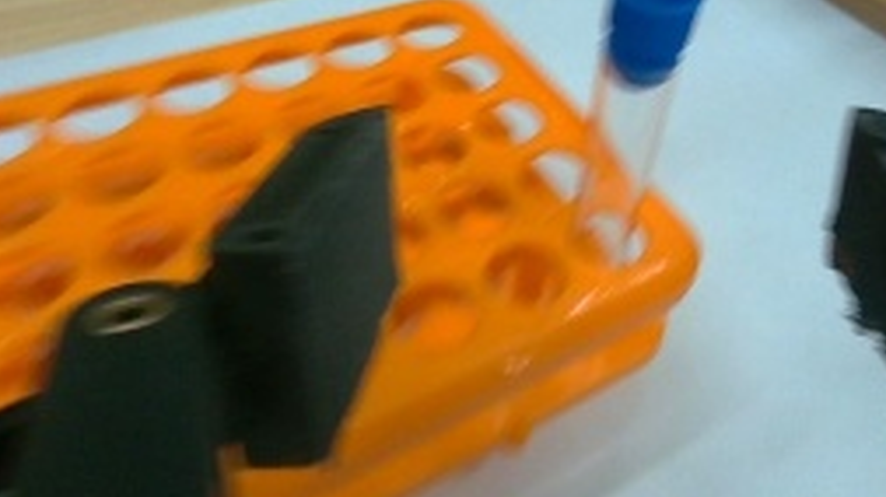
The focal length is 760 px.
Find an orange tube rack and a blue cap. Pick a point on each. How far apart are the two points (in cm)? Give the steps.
Orange tube rack: pixel (68, 204), depth ≈ 16.4 cm
Blue cap: pixel (653, 15), depth ≈ 12.6 cm
Difference across the image ≈ 12.6 cm
Depth difference = 16.4 - 12.6 = 3.8 cm
Straight-line distance = √(difference across the image² + depth difference²) = √(12.6² + 3.8²) = 13.2 cm
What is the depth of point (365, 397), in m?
0.141
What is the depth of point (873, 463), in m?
0.195
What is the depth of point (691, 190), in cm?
26.1
